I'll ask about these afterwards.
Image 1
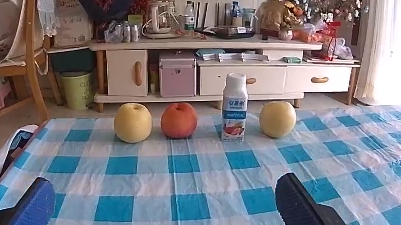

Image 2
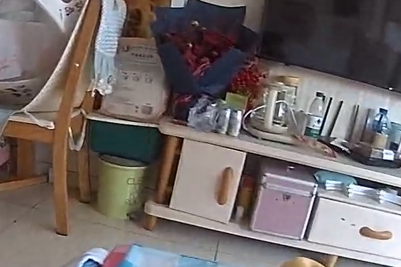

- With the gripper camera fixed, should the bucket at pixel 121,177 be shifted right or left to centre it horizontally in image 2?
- right
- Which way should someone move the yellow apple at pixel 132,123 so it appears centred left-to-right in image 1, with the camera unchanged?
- right
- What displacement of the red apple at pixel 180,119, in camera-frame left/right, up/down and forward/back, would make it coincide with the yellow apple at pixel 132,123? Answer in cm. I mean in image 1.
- left: 9.5cm; down: 0.7cm; back: 1.8cm
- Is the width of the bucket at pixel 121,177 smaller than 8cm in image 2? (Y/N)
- N
